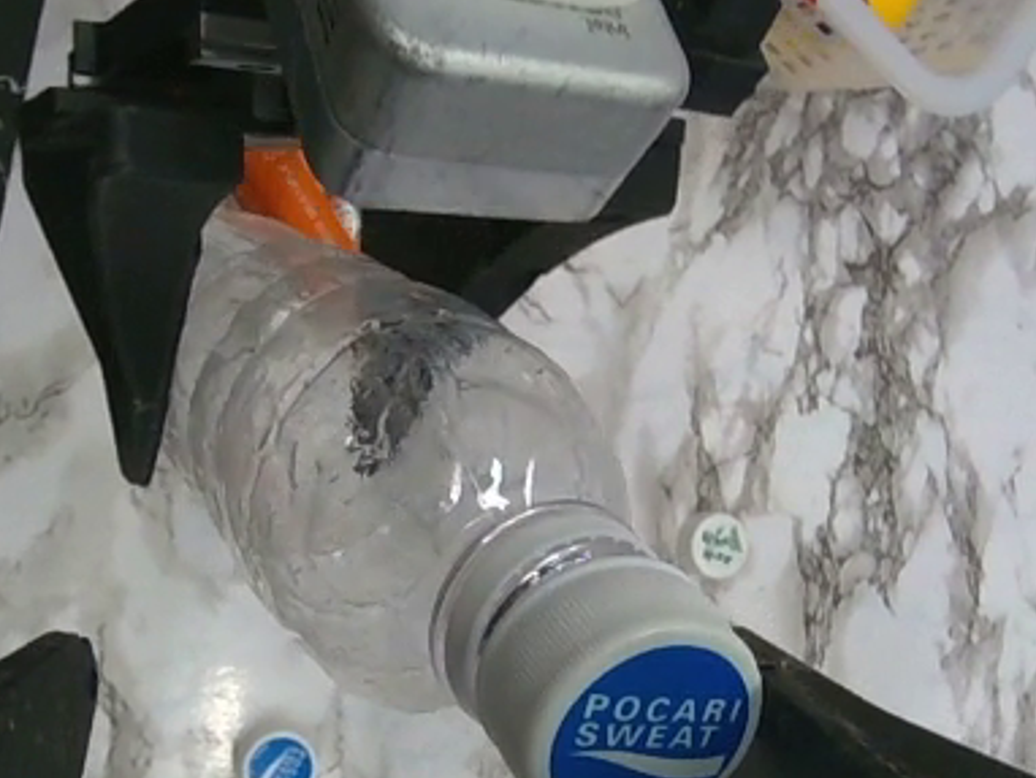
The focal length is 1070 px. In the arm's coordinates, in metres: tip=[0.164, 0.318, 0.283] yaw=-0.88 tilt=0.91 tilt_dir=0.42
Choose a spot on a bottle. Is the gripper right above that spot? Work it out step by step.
Bottle: pixel (413, 483)
Spot straight below the gripper: (392, 655)
Offset right in the image ~ 0.005 m
Offset up in the image ~ 0.025 m
Image right, in the arm's axes = (cos(yaw), sin(yaw)) = (cos(-0.88), sin(-0.88)) = (0.637, -0.771)
Image up, in the arm's axes = (-sin(yaw), cos(yaw)) = (0.771, 0.637)
Move = offset right * image right + offset up * image up = 0.005 * (0.637, -0.771) + 0.025 * (0.771, 0.637) = (0.022, 0.012) m
Target = tip + move = (0.164, 0.318) + (0.022, 0.012) = (0.186, 0.330) m
Length of the move = sqrt(0.022**2 + 0.012**2) = 0.025 m
Lined up (within 0.02 m)? 0.025 >= 0.02, so no
